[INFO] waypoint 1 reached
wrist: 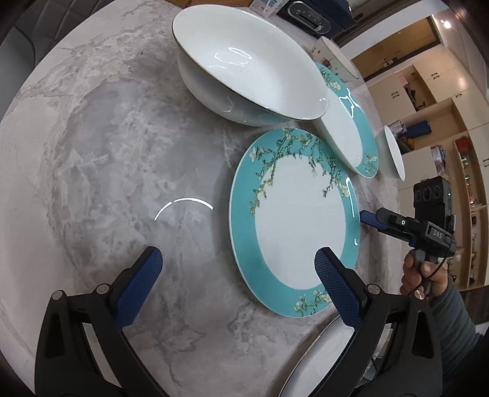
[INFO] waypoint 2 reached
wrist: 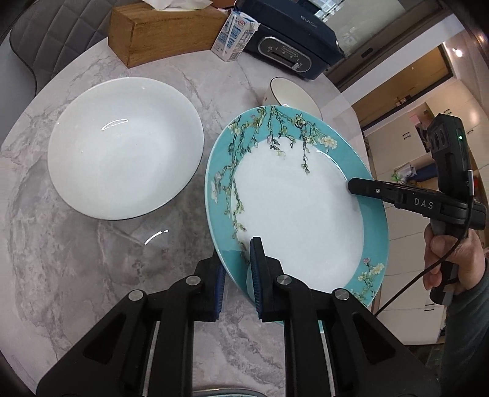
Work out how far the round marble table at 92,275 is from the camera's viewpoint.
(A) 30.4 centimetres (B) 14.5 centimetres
(B)
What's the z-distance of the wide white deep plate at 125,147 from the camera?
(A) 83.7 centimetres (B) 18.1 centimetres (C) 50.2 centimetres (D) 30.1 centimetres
(B)
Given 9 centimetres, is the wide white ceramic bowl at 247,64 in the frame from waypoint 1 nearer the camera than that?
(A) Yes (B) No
(B)
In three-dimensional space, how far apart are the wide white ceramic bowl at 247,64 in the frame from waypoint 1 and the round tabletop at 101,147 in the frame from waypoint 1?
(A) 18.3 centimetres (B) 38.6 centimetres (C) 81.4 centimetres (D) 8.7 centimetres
(A)
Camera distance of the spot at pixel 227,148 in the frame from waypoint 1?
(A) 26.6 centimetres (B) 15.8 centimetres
(B)
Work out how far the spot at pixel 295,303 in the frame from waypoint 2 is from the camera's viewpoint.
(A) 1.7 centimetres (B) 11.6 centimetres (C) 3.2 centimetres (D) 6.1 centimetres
(D)
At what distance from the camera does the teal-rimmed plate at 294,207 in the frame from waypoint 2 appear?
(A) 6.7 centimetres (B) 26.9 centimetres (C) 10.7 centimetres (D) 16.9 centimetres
(D)
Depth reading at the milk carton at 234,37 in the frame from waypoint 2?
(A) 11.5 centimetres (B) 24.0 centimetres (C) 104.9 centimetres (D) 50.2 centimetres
(B)
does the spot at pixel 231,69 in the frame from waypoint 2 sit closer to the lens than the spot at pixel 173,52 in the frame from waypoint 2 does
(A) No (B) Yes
(A)
